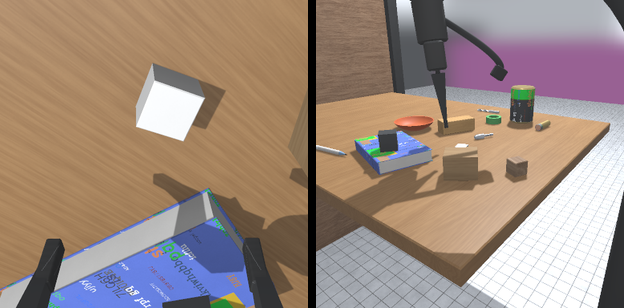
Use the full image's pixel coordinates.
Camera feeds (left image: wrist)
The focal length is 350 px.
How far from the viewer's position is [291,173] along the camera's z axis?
8.34 inches

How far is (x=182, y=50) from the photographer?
0.167m

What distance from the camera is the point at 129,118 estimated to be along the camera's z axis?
0.186m

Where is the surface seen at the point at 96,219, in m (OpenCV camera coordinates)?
(-0.037, 0.042, 0.225)

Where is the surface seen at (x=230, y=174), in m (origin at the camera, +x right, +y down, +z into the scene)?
(0.046, 0.012, 0.210)

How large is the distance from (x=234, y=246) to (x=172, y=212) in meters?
0.043

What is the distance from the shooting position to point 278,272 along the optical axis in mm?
266

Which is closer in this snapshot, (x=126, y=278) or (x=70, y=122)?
(x=70, y=122)

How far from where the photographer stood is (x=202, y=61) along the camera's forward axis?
0.557 ft

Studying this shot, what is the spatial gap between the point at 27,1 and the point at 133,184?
0.110m

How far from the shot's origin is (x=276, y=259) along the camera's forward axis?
257 mm

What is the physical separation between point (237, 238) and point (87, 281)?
0.100m

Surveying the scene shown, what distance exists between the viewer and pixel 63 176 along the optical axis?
20.5cm

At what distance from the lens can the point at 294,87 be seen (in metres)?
0.180

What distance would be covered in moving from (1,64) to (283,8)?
133 mm
